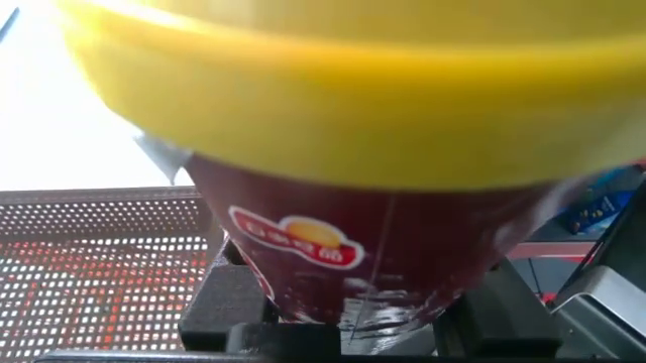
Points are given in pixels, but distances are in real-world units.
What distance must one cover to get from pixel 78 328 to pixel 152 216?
15.1 cm

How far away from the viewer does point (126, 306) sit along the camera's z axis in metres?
0.405

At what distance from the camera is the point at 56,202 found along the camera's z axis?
1.246 ft

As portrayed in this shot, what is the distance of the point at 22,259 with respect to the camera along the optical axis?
16.44 inches

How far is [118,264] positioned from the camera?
0.422 m

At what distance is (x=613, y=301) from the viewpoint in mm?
383

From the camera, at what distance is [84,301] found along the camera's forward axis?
0.403 m

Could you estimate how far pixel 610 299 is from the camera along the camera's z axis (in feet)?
1.258

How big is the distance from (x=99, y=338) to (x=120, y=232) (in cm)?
12.3

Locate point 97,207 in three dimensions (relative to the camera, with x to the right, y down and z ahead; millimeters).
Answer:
(-261, 25, 391)

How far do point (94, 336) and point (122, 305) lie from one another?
0.135 ft

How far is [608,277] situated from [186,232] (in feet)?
1.673

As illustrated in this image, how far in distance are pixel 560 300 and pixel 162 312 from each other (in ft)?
1.576

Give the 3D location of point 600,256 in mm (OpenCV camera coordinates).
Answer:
(346, 88, 420)

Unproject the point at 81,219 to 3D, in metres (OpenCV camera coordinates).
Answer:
(-0.290, 0.040, 0.406)

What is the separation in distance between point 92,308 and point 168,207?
15.0 centimetres

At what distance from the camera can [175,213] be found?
0.408 metres

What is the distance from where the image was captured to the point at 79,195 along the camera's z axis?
375 millimetres
